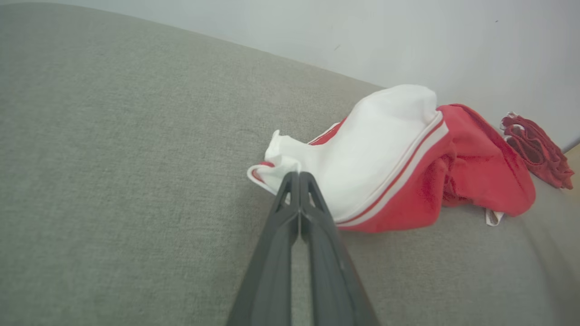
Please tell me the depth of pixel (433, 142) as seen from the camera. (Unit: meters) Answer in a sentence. Seen from the camera, pixel (433, 142) lies at a depth of 0.145 metres.
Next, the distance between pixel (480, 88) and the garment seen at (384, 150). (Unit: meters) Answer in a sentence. From pixel (480, 88) to the garment seen at (384, 150) it is 0.815 metres.
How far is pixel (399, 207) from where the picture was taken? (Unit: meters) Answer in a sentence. Pixel (399, 207) is at a depth of 0.140 metres.
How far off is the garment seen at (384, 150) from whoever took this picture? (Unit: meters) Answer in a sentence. The garment seen at (384, 150) is at a depth of 0.135 metres.
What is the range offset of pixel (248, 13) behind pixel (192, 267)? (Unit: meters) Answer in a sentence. The extra depth of pixel (248, 13) over pixel (192, 267) is 0.343 metres.
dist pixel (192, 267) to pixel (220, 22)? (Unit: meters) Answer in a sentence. The real-world distance between pixel (192, 267) and pixel (220, 22) is approximately 0.535 metres.
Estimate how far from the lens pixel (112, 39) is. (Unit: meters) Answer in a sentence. From where the picture was taken, pixel (112, 39) is about 0.245 metres away.
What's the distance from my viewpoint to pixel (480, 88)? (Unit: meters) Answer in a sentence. Pixel (480, 88) lies at roughly 0.673 metres from the camera.
